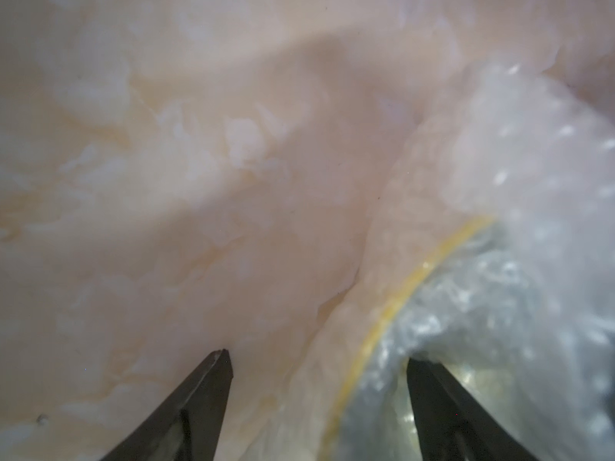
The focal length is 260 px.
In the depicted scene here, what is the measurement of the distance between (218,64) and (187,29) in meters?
0.014

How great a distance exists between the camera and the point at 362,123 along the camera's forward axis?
103 mm

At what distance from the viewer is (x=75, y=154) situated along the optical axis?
0.083 metres

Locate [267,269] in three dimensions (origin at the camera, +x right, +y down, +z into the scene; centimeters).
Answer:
(-1.5, 1.4, 10.0)

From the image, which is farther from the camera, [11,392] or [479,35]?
[479,35]

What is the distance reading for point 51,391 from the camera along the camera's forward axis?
0.087 meters

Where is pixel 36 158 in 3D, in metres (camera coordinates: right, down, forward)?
(-0.083, -0.021, 0.081)

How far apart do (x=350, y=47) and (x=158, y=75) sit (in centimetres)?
7.1

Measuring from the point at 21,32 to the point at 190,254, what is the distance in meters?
0.078

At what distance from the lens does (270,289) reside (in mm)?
101

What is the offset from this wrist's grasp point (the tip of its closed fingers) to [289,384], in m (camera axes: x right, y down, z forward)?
(-0.010, 0.010, 0.009)

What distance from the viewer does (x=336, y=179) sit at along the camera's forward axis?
0.103m

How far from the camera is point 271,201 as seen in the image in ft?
0.321

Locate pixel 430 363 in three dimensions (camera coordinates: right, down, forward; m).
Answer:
(0.040, 0.041, 0.084)

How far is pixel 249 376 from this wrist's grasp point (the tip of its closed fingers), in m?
0.026

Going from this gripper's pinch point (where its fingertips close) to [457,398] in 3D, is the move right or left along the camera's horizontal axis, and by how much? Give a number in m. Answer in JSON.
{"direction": "right", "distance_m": 0.038}

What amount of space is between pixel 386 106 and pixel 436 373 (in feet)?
0.308

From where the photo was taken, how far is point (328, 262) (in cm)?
10.5

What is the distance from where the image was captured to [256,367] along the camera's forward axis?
102 mm

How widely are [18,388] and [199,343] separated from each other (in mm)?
53

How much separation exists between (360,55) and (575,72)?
121 mm

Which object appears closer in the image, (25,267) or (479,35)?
(25,267)

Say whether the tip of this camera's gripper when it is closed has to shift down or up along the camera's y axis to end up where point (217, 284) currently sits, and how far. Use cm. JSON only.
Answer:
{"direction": "up", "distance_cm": 3.0}

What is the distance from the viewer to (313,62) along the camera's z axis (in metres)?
0.097

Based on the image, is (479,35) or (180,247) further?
(479,35)
